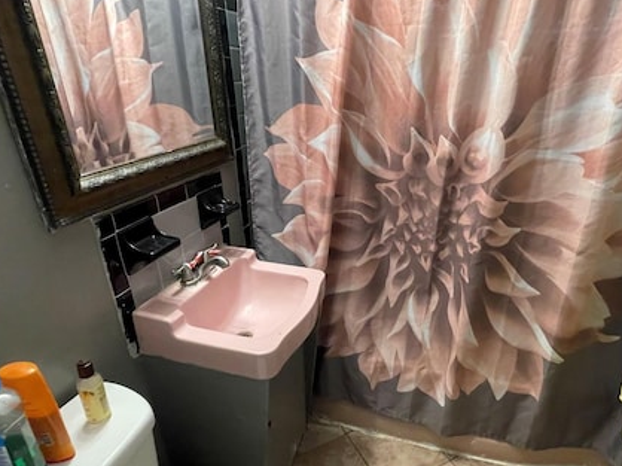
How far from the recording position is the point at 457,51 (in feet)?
3.36

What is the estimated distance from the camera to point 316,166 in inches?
49.4

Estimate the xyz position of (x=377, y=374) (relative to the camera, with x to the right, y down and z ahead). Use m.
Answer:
(0.26, 0.55, 1.46)

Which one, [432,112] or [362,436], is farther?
[362,436]

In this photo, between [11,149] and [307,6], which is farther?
[307,6]

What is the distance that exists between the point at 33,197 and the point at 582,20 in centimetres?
126

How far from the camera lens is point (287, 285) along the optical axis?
1289 mm

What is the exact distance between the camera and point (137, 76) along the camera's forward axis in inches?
40.6

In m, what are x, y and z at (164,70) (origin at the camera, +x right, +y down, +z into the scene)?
(-0.41, -0.45, 1.10)

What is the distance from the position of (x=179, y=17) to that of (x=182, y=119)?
0.28 metres

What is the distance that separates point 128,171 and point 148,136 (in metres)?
0.16

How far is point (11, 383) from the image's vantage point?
1.98 ft

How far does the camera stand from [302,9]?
1135 mm

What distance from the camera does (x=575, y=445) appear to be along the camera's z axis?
4.41 feet

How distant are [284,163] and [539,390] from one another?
116 cm

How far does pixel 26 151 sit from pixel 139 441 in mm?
579

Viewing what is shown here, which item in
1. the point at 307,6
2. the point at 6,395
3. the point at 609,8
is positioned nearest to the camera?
the point at 6,395

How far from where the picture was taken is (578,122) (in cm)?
99

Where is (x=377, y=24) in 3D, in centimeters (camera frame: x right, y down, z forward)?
(18, -57, 109)

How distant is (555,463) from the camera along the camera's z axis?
1.41 m

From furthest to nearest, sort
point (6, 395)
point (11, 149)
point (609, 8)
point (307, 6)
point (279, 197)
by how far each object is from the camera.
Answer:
point (279, 197), point (307, 6), point (609, 8), point (11, 149), point (6, 395)

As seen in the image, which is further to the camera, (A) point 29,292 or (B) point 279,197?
(B) point 279,197

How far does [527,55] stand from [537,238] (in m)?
0.50
